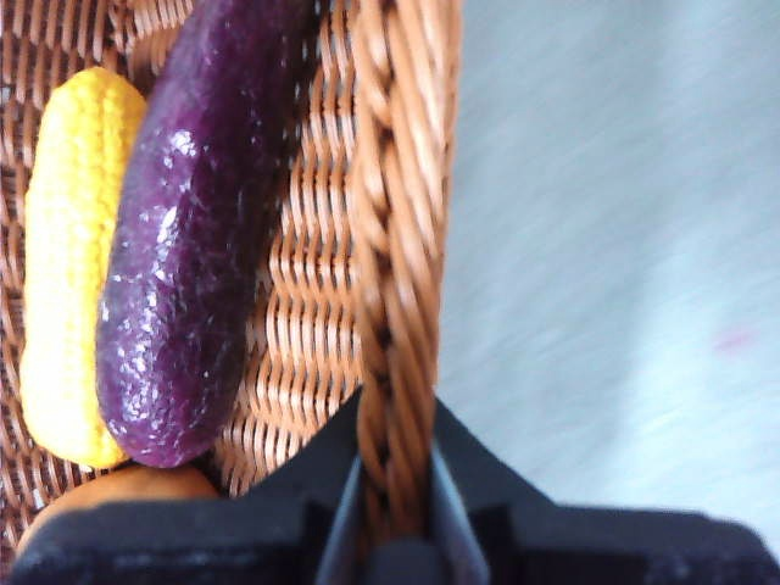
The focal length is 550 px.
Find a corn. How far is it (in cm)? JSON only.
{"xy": [66, 268], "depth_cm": 18.9}
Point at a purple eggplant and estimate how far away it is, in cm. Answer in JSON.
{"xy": [195, 230], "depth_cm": 15.9}
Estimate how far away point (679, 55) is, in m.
0.222
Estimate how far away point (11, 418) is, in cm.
22.3
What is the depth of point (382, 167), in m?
0.091
